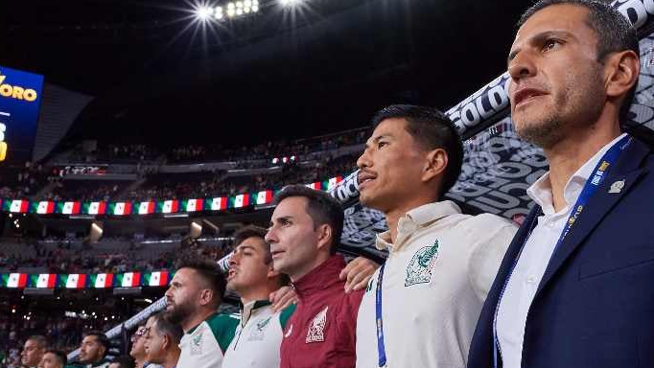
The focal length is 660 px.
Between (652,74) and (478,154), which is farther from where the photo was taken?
(478,154)

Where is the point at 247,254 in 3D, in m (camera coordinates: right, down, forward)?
(-0.46, 0.41, 3.82)

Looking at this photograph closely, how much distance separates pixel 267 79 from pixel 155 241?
9.71m

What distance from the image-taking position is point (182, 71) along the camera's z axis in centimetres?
2902

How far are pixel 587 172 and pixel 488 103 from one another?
3.79ft

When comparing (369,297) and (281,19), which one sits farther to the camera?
(281,19)

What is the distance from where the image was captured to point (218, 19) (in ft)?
81.4

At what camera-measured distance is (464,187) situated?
3.11 m

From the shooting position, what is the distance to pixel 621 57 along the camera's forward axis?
5.06ft

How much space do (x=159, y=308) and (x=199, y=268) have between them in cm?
249

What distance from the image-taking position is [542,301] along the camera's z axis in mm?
1236

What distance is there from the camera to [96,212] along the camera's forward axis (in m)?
28.9

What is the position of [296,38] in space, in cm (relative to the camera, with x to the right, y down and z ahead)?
(-110, -526, 2430)

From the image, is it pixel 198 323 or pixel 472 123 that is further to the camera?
pixel 198 323

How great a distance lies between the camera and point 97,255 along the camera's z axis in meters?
30.5

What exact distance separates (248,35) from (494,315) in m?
24.3

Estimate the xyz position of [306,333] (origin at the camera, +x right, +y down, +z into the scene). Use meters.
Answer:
(-0.08, 0.59, 2.60)

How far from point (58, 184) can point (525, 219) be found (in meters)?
33.6

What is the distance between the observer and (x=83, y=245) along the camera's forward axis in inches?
1239

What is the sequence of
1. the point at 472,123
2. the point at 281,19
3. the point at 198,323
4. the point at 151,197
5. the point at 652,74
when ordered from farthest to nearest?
the point at 151,197, the point at 281,19, the point at 198,323, the point at 472,123, the point at 652,74

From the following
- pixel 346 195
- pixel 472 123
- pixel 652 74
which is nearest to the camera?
pixel 652 74

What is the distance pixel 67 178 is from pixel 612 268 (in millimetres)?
34250

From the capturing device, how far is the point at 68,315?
32097 mm
